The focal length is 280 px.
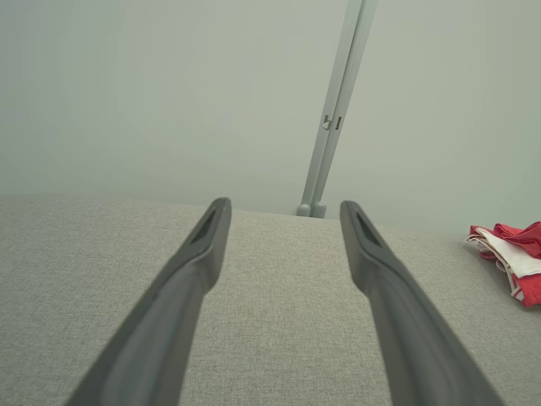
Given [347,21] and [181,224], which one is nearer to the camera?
[181,224]

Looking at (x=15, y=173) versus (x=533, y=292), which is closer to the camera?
(x=533, y=292)

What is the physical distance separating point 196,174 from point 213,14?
1.179 ft

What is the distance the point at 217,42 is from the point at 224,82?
0.081 metres

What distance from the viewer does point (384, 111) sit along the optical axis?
0.701 metres

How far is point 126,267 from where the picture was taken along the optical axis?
29.4 centimetres

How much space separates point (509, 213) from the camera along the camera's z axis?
0.926 m

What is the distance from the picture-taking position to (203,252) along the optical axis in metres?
0.077

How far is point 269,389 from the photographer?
0.210m

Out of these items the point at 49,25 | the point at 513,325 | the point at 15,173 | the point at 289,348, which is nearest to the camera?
the point at 289,348

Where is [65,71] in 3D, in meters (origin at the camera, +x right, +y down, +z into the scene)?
(-0.432, -0.277, 0.565)

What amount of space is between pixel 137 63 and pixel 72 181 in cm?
33.2

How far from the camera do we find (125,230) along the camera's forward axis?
13.75 inches

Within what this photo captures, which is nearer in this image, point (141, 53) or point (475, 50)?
point (141, 53)

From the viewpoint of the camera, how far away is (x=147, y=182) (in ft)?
2.296

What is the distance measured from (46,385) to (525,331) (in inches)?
18.30

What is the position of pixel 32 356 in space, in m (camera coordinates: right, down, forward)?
(-0.177, 0.114, 0.202)

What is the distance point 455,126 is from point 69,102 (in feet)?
3.201

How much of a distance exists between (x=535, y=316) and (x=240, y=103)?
2.081 feet

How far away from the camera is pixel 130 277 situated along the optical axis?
11.04 inches

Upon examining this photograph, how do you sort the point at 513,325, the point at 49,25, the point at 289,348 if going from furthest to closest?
the point at 49,25 → the point at 513,325 → the point at 289,348

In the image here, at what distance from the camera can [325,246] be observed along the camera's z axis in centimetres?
38.9

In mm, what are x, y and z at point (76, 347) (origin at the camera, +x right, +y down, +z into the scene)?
(-150, 112, 213)
